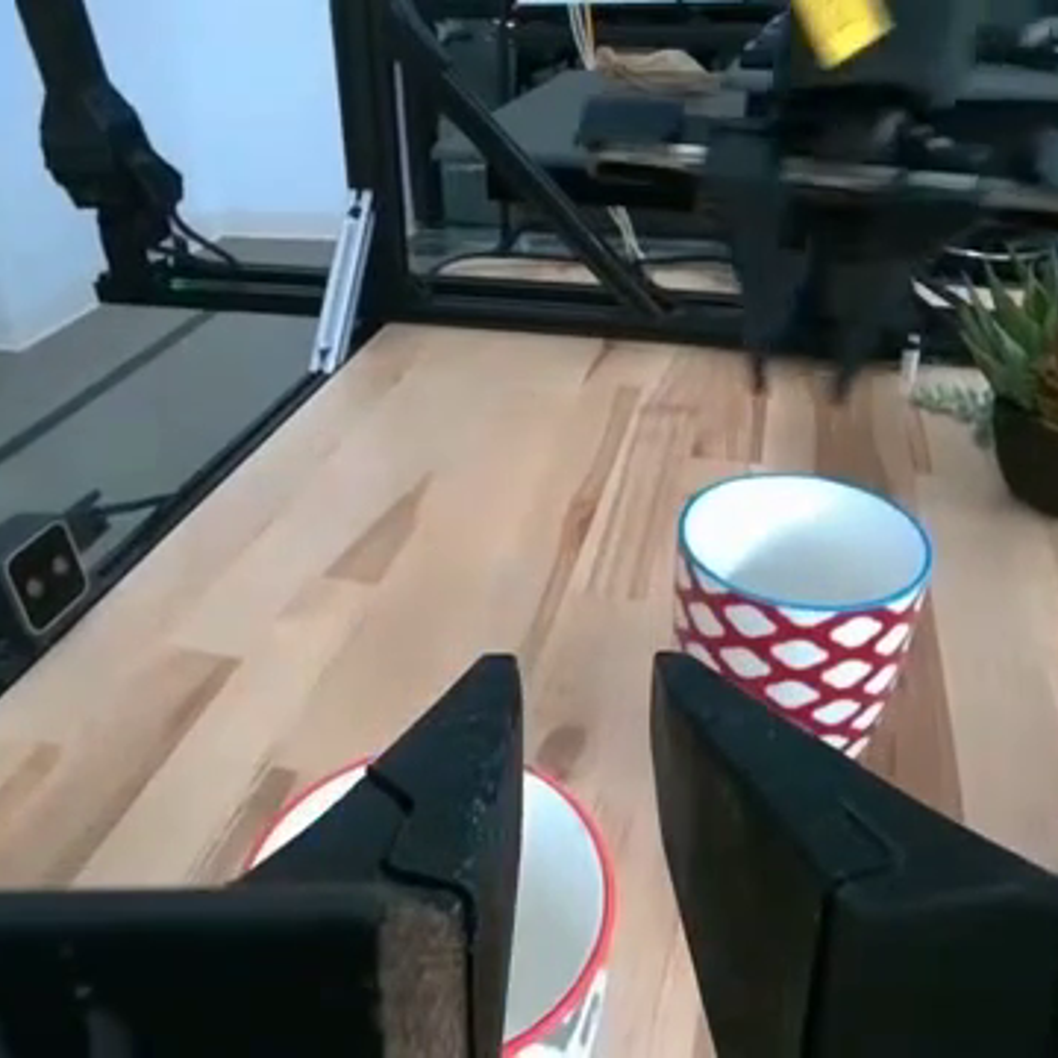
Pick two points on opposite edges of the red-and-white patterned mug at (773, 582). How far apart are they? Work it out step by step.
Actual size ≈ 8.0 cm
Opposite edges: (679, 538), (905, 644)
Size in pixels = √((905 − 679)² + (644 − 538)²) = 250 px
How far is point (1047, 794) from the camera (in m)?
0.359
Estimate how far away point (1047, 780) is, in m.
0.366
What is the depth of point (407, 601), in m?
0.474
